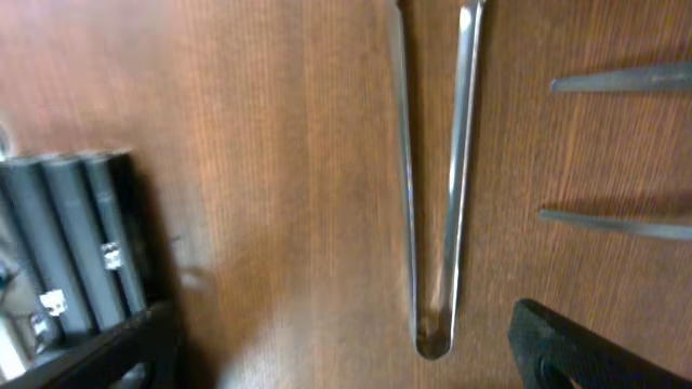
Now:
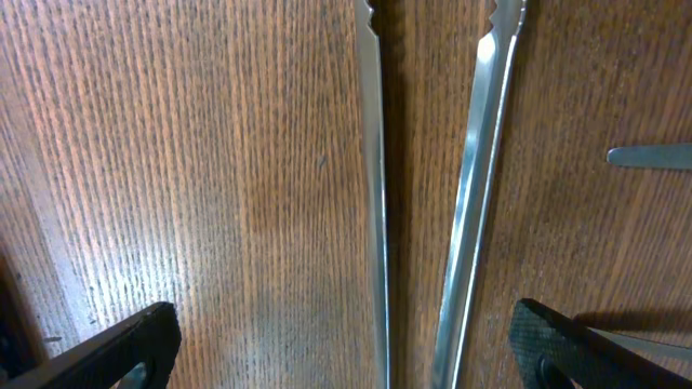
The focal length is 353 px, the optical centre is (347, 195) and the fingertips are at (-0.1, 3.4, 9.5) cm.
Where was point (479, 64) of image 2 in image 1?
[460, 31]
